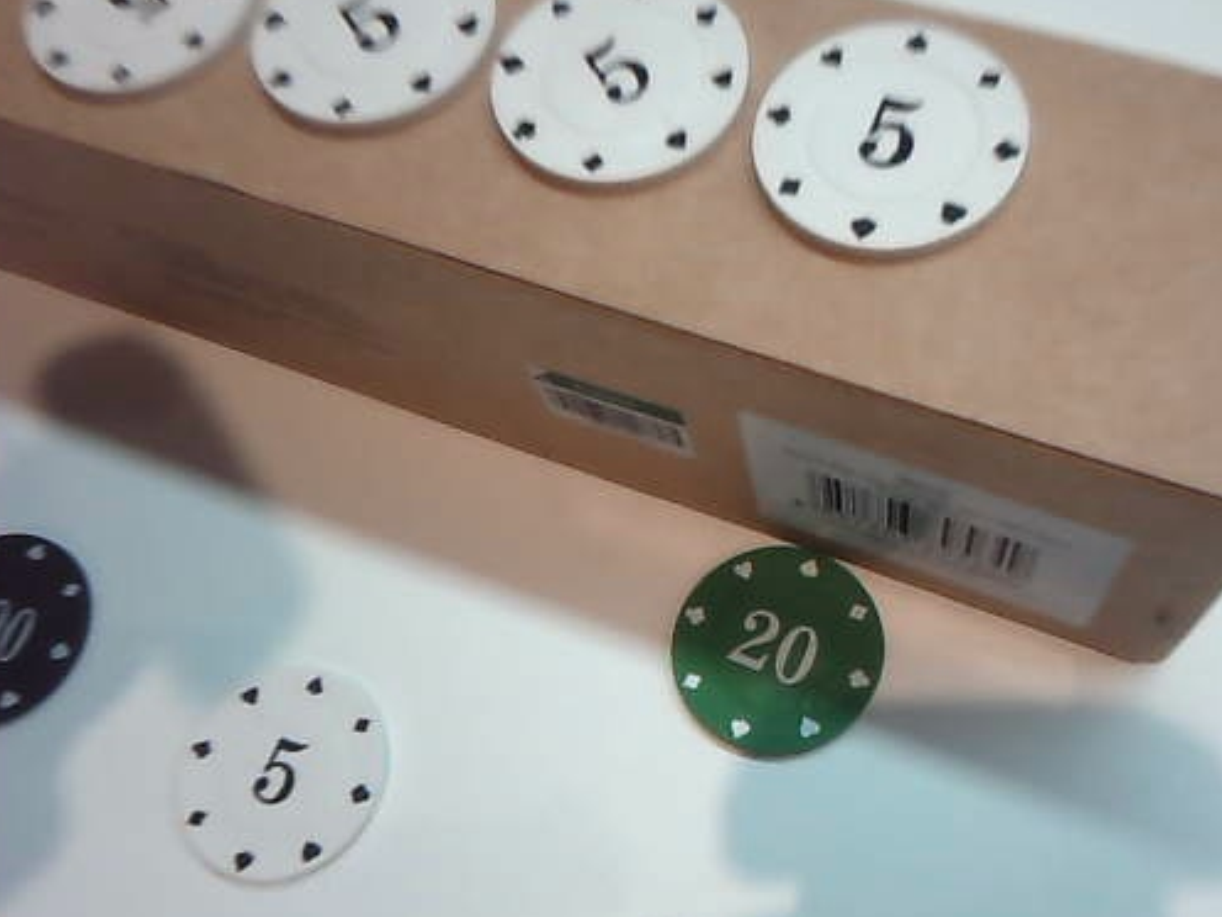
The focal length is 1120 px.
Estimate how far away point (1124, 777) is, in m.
0.191
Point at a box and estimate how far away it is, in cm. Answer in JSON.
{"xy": [1043, 420], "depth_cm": 14.2}
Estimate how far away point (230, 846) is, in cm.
20.0
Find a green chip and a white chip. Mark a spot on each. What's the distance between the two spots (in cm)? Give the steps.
Green chip: at (774, 654), depth ≈ 20.2 cm
White chip: at (890, 141), depth ≈ 15.6 cm
Offset across the image ≈ 7.9 cm
Depth offset = 20.2 - 15.6 = 4.6 cm
Distance = √(offset across the image² + depth offset²) = √(7.9² + 4.6²) = 9.1 cm
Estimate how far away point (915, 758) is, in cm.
19.5
